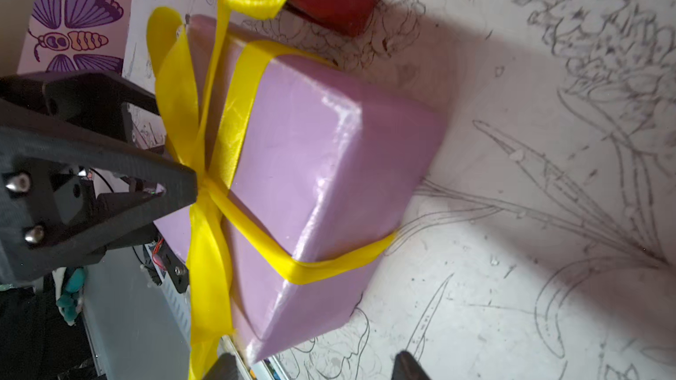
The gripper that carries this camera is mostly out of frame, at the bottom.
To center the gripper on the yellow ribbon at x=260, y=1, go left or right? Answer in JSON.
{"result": "left"}

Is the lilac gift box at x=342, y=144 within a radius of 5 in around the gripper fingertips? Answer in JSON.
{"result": true}

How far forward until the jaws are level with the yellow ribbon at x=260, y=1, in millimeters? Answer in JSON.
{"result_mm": 75}

